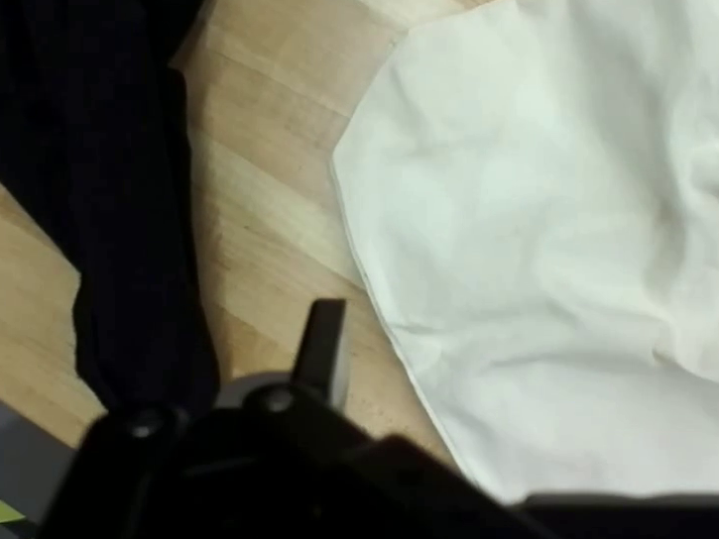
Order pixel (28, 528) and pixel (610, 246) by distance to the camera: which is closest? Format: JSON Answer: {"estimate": "pixel (610, 246)"}
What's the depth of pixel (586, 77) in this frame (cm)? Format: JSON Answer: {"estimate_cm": 35.6}
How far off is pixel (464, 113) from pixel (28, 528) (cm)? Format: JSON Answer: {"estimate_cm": 150.8}
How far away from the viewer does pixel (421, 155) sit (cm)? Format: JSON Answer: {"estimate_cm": 38.2}
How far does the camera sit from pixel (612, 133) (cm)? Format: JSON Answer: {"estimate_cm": 35.5}
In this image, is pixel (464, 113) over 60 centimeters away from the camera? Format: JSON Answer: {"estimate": false}
